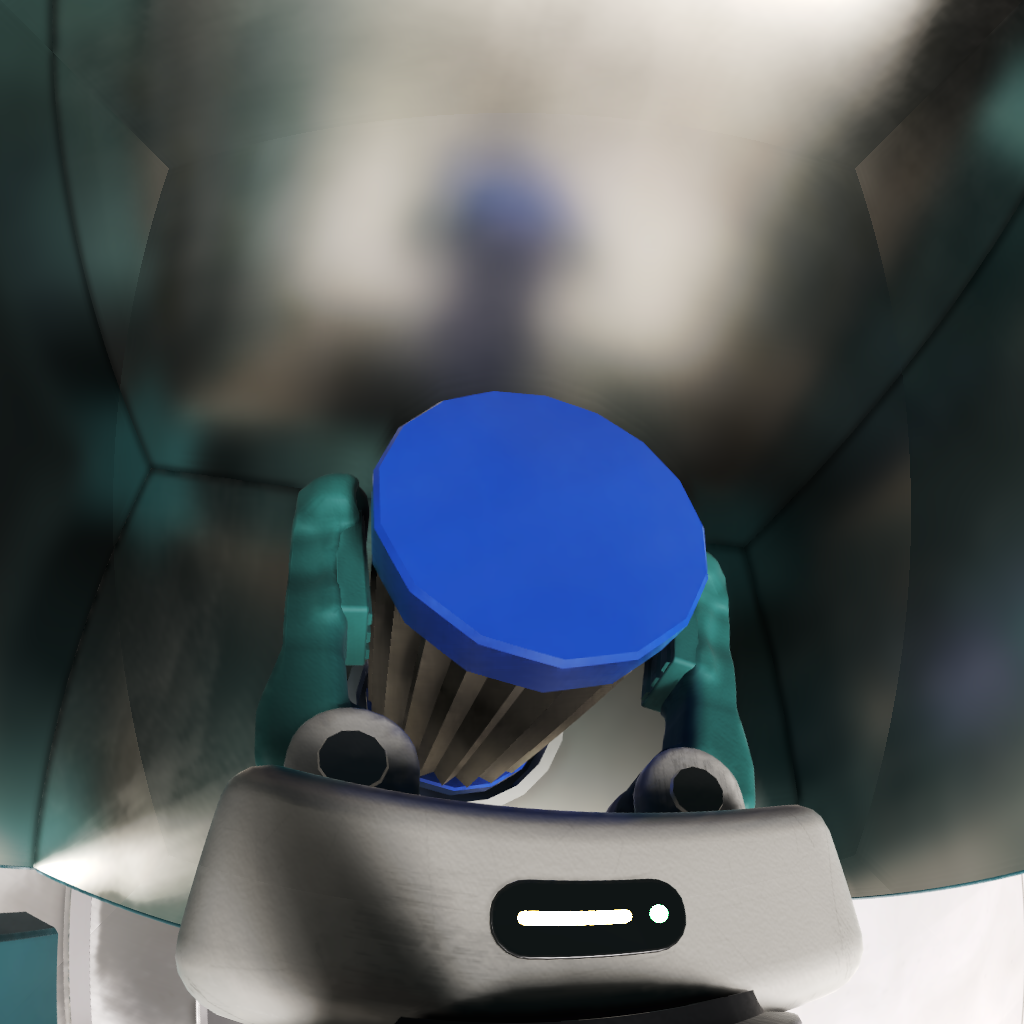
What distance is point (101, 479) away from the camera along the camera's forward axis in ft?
0.553

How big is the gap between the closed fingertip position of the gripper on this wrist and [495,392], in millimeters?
37

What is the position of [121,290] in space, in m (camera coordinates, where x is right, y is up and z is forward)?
(-0.143, 0.081, 0.135)

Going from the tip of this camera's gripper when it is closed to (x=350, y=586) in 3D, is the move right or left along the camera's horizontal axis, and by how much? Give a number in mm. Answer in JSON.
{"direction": "left", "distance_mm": 30}

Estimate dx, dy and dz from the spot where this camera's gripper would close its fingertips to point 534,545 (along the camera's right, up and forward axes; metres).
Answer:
(0.003, 0.003, -0.039)

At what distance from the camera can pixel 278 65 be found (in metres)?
0.087

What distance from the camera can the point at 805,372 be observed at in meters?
0.173

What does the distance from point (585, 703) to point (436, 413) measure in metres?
0.069

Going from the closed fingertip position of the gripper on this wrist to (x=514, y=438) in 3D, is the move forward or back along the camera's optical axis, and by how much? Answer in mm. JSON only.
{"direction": "back", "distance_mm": 22}

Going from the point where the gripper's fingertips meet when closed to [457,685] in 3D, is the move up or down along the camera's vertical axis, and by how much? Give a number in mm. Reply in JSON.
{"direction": "down", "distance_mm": 23}

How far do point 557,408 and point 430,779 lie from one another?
0.404 ft

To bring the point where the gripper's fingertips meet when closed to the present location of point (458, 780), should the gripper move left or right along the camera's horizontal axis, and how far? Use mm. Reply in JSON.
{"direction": "left", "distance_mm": 19}

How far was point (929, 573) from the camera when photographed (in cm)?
14.8

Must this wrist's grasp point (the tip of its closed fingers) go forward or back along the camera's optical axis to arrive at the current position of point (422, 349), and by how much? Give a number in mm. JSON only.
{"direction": "forward", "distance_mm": 47}

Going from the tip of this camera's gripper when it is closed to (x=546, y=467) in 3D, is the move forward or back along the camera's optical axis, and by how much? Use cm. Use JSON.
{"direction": "back", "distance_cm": 2.5}

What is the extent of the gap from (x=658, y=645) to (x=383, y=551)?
47 mm

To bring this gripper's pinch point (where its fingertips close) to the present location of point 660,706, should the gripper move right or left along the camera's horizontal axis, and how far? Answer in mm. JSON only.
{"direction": "right", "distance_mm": 30}

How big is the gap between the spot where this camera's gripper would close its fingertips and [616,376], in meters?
0.090

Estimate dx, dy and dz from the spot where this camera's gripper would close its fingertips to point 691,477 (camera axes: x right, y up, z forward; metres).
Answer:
(0.082, 0.024, 0.103)

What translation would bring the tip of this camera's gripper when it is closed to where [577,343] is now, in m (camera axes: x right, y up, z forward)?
(0.021, 0.067, 0.046)
